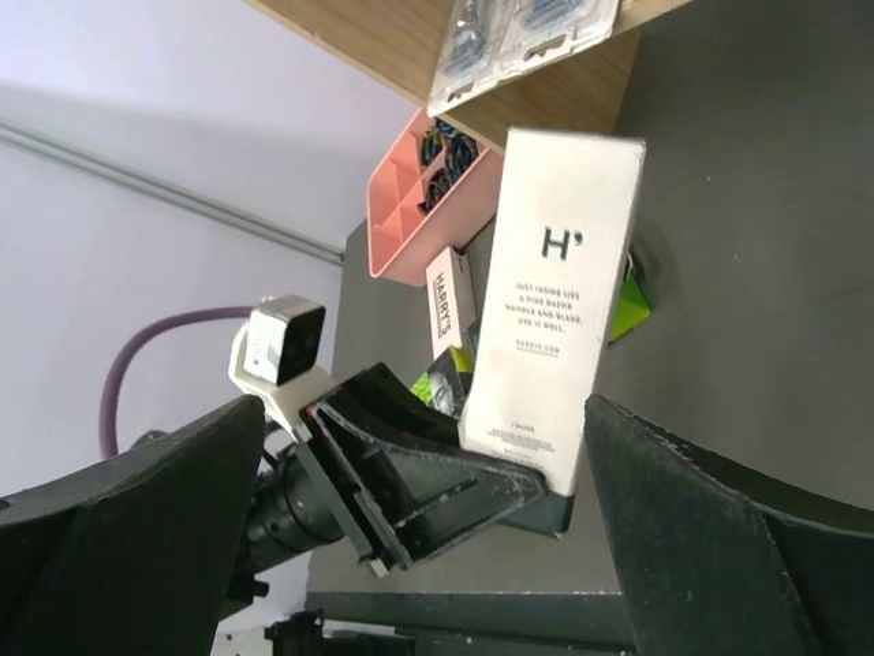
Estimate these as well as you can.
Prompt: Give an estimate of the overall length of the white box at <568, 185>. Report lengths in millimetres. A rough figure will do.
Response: 154 mm

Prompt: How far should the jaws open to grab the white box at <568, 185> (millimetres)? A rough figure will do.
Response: 56 mm

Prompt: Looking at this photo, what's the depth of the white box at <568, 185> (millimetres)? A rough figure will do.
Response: 225 mm

